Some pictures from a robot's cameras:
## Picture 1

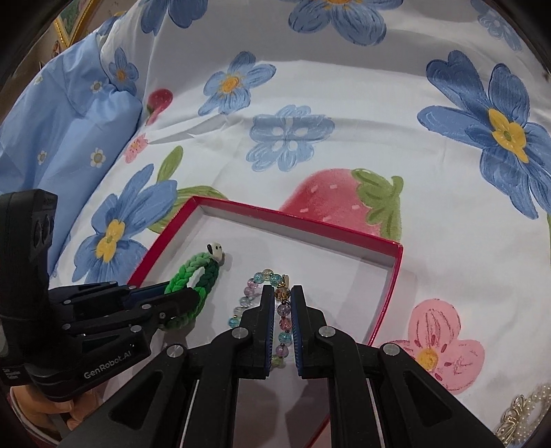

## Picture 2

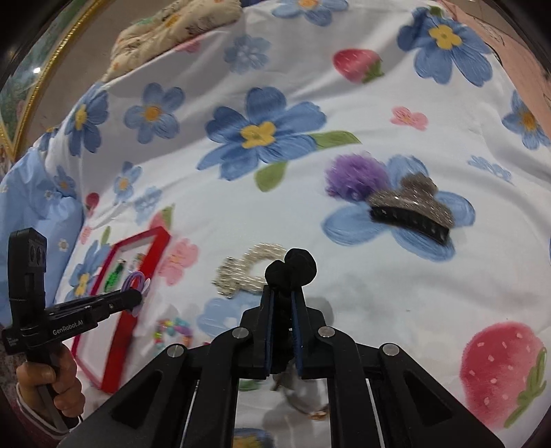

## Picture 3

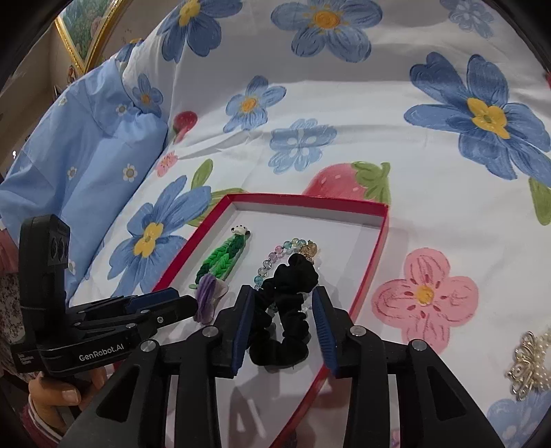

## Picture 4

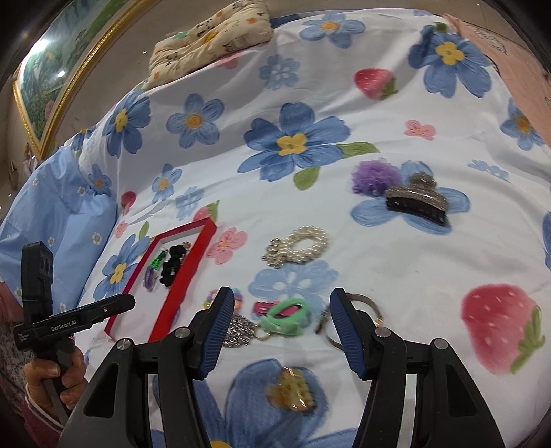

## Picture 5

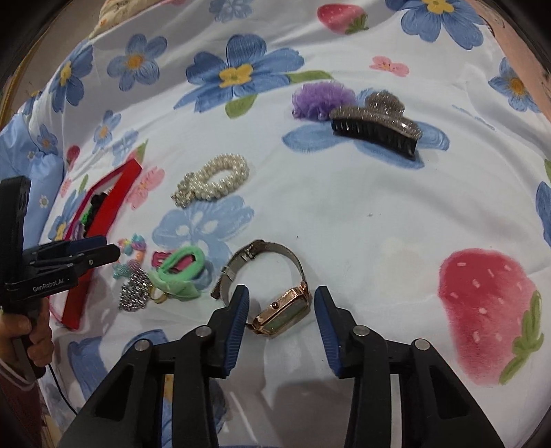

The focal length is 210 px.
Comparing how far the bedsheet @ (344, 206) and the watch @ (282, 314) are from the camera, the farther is the bedsheet.
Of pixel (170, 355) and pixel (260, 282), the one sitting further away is pixel (260, 282).
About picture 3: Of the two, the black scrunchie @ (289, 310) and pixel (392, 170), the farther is pixel (392, 170).
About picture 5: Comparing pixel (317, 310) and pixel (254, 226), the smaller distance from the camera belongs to pixel (317, 310).
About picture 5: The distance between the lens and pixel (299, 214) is 156 mm.
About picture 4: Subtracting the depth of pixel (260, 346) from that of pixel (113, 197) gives 481 mm.
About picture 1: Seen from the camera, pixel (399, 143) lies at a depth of 168 mm.
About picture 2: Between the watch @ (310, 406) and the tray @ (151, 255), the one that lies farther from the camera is the tray.
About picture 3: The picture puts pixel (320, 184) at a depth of 235 mm.
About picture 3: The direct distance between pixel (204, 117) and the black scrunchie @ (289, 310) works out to 492 mm.
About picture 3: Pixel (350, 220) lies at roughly 189 mm from the camera.
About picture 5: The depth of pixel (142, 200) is 239 mm.
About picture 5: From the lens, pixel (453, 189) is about 130 mm away.
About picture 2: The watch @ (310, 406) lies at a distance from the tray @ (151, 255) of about 297 mm.
